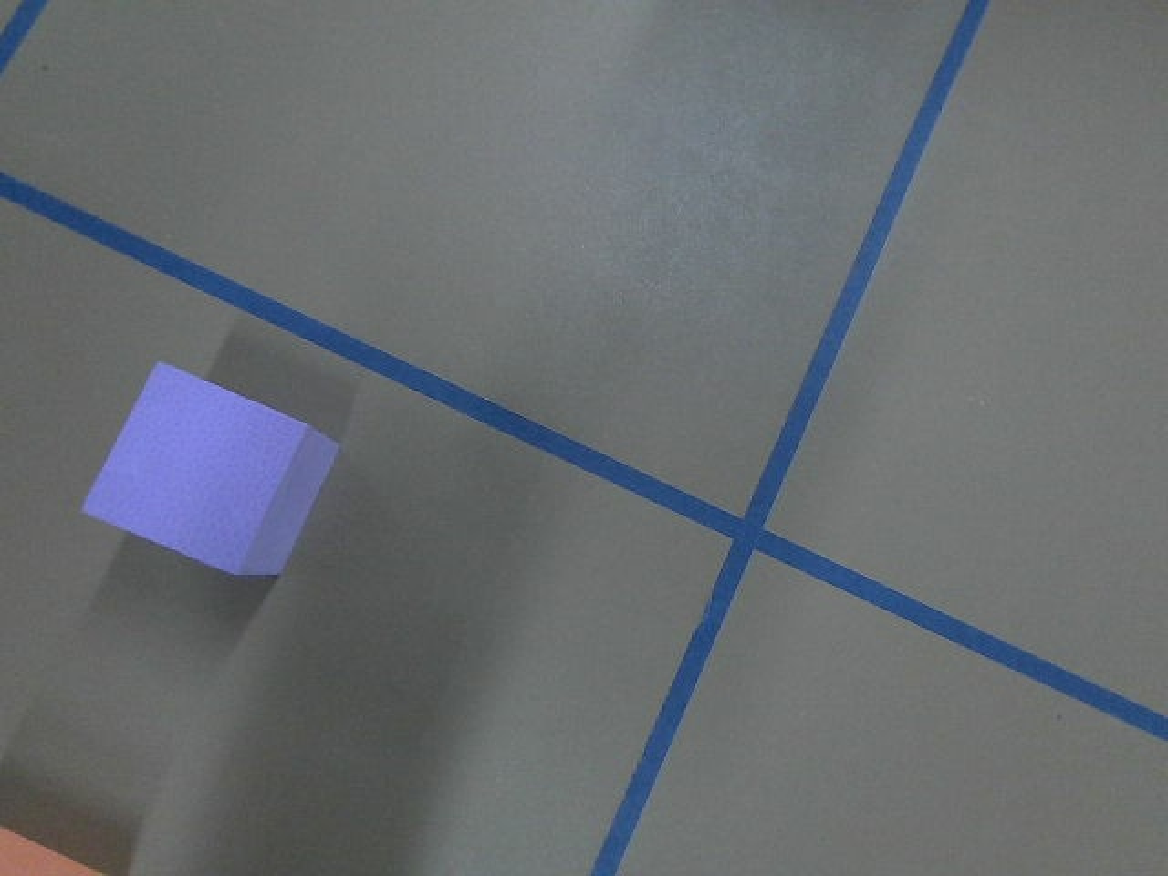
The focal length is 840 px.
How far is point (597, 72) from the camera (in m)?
0.407
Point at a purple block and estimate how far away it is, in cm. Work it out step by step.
Pixel: (212, 475)
Edges: (119, 435), (305, 516)
Span in the image = √((305 - 119)² + (516 - 435)²) = 203 px
True span ≈ 7.7 cm
Depth = focal length × true span / span in the image = 840 × 7.7 / 203 = 31.9 cm
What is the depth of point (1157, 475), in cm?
40.3
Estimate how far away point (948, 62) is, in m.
0.424
